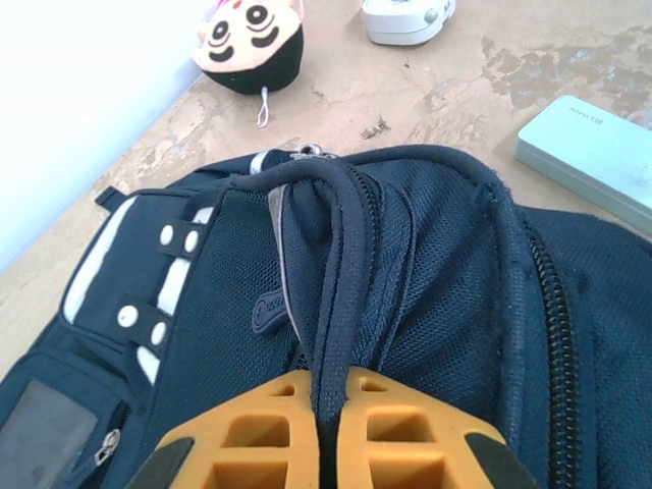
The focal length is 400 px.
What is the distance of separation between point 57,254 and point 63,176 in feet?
0.372

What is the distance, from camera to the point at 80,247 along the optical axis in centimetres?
40.7

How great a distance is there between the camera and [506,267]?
0.098 meters

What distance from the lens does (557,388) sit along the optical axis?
0.313 feet

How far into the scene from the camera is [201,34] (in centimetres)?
45.5

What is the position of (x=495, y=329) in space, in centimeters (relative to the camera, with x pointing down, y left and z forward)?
(2.0, -4.1, 9.5)

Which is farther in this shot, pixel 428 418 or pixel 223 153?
pixel 223 153

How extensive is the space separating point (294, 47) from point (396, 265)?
386 millimetres

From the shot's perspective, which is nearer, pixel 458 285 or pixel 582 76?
pixel 458 285

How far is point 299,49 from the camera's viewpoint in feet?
1.424

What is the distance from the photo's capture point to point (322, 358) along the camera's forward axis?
7.6cm

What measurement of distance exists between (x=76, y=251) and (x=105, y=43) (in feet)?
0.776

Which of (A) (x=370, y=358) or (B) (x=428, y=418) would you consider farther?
(A) (x=370, y=358)

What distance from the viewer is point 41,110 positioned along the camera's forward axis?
42.2 centimetres

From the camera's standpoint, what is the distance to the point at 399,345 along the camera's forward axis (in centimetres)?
10.3

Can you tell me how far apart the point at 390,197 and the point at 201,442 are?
0.255 feet

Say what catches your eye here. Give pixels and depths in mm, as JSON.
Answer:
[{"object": "dark strap", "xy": [341, 256], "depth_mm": 84}]

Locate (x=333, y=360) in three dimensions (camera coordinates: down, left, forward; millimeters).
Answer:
(21, -2, 74)
